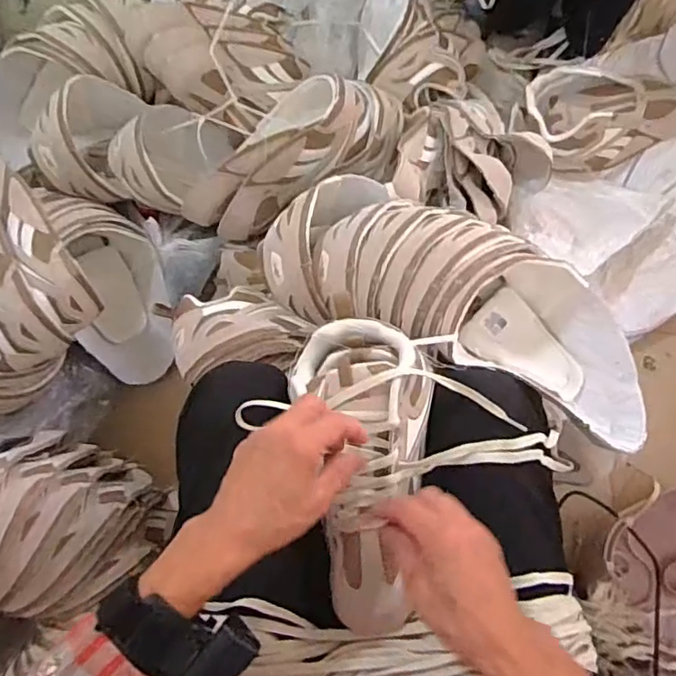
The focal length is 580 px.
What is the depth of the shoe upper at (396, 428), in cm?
48.2
